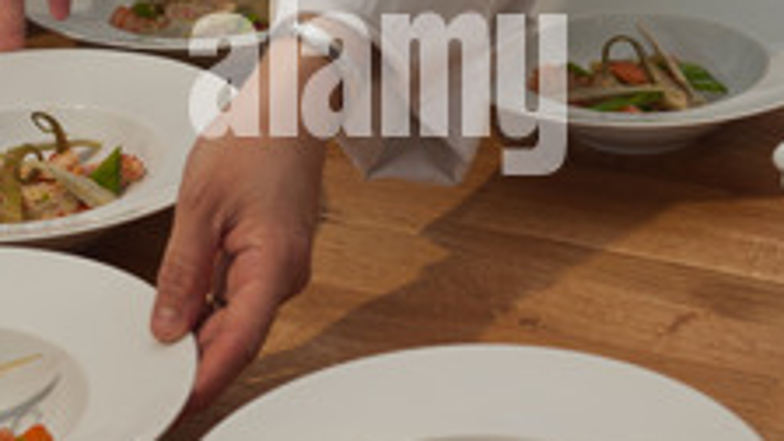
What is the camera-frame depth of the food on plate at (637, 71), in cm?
148.9
